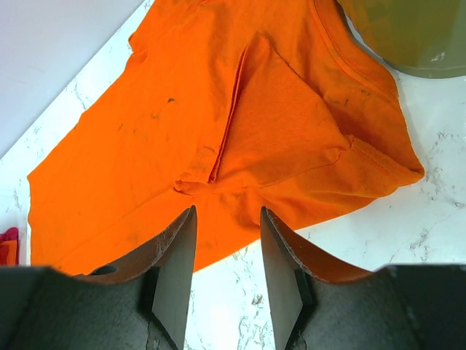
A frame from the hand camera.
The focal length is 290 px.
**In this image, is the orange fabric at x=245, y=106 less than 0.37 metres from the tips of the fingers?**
Yes

